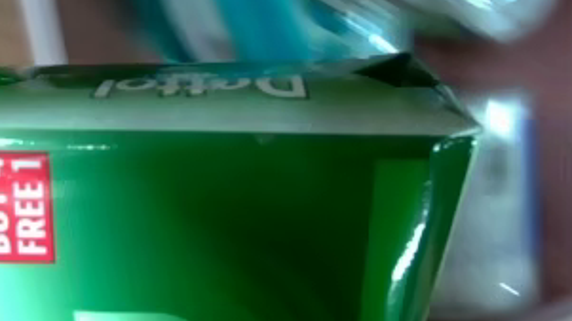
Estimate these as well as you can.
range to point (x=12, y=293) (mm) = 57
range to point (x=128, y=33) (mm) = 248
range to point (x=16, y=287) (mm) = 57
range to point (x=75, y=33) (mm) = 239
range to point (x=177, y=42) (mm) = 220
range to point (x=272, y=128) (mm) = 54
